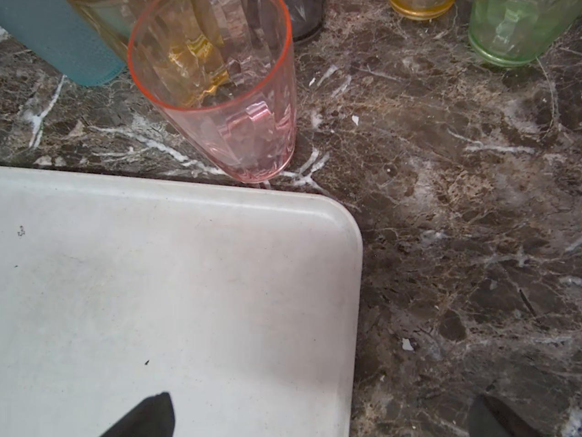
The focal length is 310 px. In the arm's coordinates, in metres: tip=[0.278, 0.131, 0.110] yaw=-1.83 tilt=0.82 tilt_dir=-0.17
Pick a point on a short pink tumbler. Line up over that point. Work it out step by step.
Short pink tumbler: at (195, 50)
Going straight down, the gripper lands at: (333, 386)
Error right in the image ≈ -0.082 m
Error up in the image ≈ 0.180 m
Image right, in the arm's axes = (cos(yaw), sin(yaw)) = (cos(-1.83), sin(-1.83)) = (-0.256, -0.967)
Image up, in the arm's axes = (-sin(yaw), cos(yaw)) = (0.967, -0.256)
Move = error right * image right + error up * image up = -0.082 * (-0.256, -0.967) + 0.180 * (0.967, -0.256) = (0.195, 0.033) m
New position = tip + move = (0.278, 0.131) + (0.195, 0.033) = (0.473, 0.164) m
Length of the move = sqrt(0.195^2 + 0.033^2) = 0.198 m
Lined up to begin with (within 0.02 m)? 0.198 >= 0.02, so no
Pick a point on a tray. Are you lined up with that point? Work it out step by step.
Tray: at (76, 293)
Going straight down, the gripper lands at: (333, 386)
Error right in the image ≈ -0.177 m
Error up in the image ≈ 0.051 m
Image right, in the arm's axes = (cos(yaw), sin(yaw)) = (cos(-1.83), sin(-1.83)) = (-0.256, -0.967)
Image up, in the arm's axes = (-sin(yaw), cos(yaw)) = (0.967, -0.256)
Move = error right * image right + error up * image up = -0.177 * (-0.256, -0.967) + 0.051 * (0.967, -0.256) = (0.095, 0.158) m
New position = tip + move = (0.278, 0.131) + (0.095, 0.158) = (0.373, 0.289) m
Length of the move = sqrt(0.095^2 + 0.158^2) = 0.184 m
Lined up (within 0.02 m)? 0.184 >= 0.02, so no
